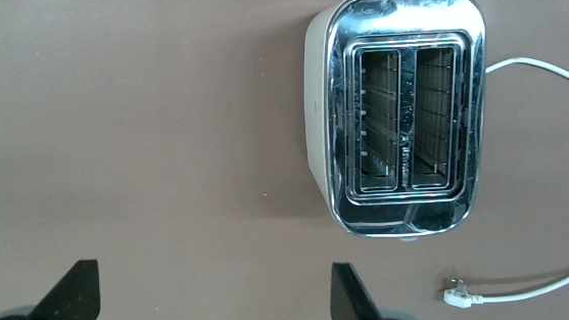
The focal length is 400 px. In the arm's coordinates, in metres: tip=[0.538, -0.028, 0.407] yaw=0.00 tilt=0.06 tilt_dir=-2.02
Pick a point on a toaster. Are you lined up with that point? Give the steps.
Toaster: at (395, 59)
Going straight down, the gripper lands at: (242, 120)
Gap right in the picture ≈ 0.151 m
Gap up in the picture ≈ 0.084 m
Picture right, in the arm's axes = (cos(yaw), sin(yaw)) = (cos(0.00), sin(0.00)) = (1.000, 0.000)
Picture up, in the arm's axes = (-sin(yaw), cos(yaw)) = (0.000, 1.000)
Move = gap right × picture right + gap up × picture up = 0.151 × (1.000, 0.000) + 0.084 × (0.000, 1.000) = (0.151, 0.084) m
New position = tip + move = (0.538, -0.028) + (0.151, 0.084) = (0.689, 0.056) m
Distance to move = √(0.151² + 0.084²) = 0.173 m
Lined up (within 0.02 m)? 0.173 ≥ 0.02, so no
